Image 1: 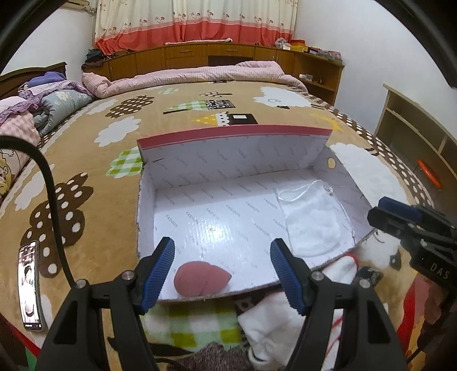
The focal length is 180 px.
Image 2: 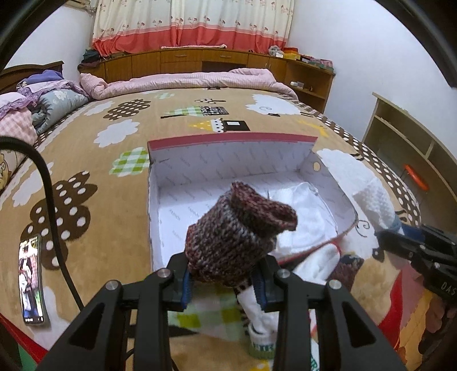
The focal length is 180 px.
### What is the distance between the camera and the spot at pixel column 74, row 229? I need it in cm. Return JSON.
{"result_cm": 21.0}

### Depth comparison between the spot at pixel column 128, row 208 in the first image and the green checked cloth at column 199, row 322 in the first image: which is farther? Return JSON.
{"result": "spot at pixel column 128, row 208 in the first image"}

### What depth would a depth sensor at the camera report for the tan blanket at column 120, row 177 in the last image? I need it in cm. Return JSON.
{"result_cm": 29.8}

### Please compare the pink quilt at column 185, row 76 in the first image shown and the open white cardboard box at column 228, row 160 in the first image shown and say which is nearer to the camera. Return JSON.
{"result": "open white cardboard box"}

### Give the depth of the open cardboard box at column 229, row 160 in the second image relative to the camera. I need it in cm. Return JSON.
{"result_cm": 26.9}

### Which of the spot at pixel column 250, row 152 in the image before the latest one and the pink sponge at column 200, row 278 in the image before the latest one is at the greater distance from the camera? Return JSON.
{"result": "spot at pixel column 250, row 152 in the image before the latest one"}

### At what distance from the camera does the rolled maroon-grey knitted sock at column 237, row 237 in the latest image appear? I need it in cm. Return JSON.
{"result_cm": 6.7}

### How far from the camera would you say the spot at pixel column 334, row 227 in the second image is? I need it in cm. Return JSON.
{"result_cm": 24.7}

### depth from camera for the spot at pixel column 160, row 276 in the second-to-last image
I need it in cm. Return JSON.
{"result_cm": 8.5}

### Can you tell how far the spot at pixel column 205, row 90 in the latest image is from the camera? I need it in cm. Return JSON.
{"result_cm": 81.8}

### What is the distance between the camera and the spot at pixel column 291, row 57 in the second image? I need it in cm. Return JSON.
{"result_cm": 161.6}

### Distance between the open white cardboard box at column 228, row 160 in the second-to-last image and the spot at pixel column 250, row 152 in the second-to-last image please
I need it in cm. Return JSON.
{"result_cm": 3.2}

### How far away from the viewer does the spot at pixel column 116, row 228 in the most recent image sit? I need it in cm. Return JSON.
{"result_cm": 21.9}

